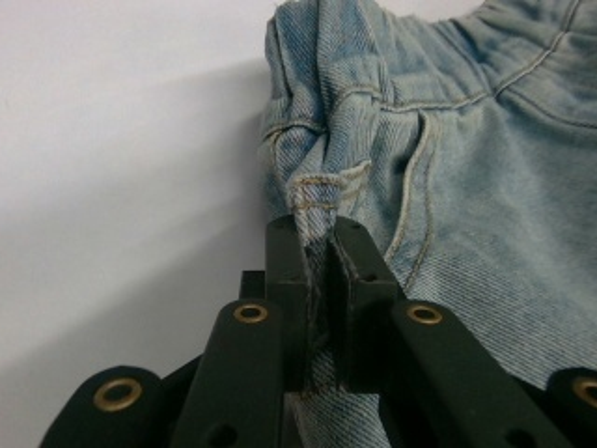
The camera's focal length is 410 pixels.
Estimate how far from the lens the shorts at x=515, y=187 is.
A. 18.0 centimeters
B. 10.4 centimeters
A
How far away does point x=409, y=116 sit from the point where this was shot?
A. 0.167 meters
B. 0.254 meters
A
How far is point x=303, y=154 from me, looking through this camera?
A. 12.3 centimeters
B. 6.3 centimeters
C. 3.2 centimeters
A
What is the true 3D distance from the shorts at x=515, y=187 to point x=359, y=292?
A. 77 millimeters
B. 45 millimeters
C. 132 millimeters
C
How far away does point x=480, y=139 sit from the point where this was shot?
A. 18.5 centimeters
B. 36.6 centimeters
A
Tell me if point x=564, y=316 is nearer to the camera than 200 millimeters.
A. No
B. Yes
B
